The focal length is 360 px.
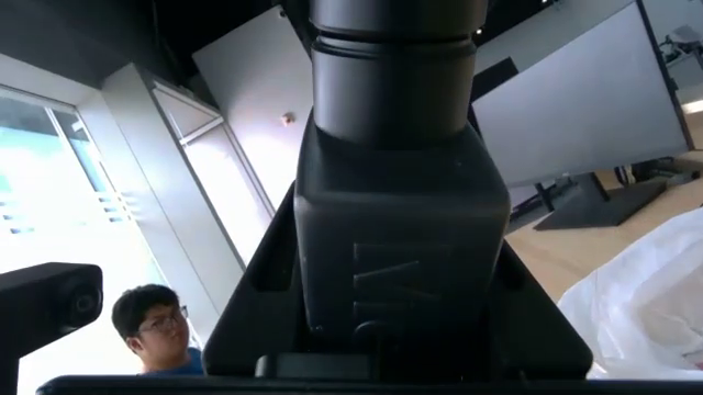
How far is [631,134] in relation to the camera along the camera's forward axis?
65.9 centimetres

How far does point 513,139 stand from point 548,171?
13.6 cm

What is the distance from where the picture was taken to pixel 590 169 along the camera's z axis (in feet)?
2.533

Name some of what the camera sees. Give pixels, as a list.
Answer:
- bottle [395,219]

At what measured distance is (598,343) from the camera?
386 mm

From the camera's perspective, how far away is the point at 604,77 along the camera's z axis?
669mm

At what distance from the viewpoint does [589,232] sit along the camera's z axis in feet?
2.452

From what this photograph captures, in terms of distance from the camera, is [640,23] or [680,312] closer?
[680,312]

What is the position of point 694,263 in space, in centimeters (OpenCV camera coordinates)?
(40.5, 7.6, 41.5)

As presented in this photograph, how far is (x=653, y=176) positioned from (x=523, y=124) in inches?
11.91

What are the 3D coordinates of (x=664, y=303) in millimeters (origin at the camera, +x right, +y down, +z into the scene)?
(366, 121, 411)

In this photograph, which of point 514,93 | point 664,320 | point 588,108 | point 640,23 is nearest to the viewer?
point 664,320

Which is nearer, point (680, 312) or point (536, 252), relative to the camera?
point (680, 312)

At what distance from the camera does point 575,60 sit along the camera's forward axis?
2.351 ft

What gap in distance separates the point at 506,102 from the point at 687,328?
0.699 metres

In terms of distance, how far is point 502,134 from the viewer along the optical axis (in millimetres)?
1018

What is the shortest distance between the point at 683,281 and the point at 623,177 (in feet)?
1.825

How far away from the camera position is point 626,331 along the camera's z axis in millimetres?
398
